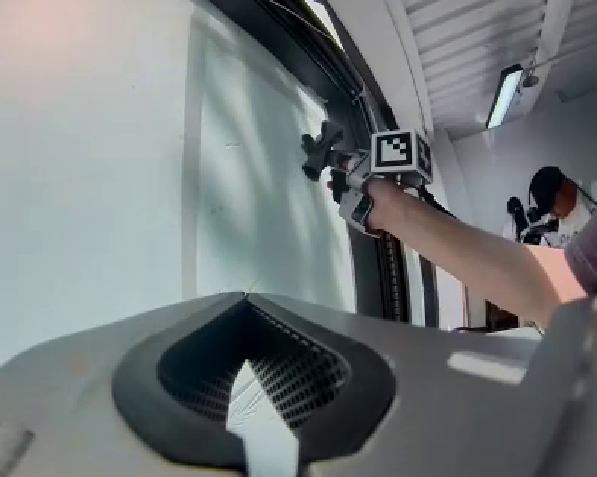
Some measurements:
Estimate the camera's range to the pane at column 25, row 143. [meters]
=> It's about 0.071 m away.
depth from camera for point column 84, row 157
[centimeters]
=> It's 10.7 cm away.
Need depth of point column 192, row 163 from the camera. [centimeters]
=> Roughly 19.0 cm from the viewpoint.
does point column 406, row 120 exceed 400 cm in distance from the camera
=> No.
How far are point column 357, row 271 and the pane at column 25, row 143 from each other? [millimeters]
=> Approximately 529 mm.
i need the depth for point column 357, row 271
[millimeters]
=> Its depth is about 496 mm.
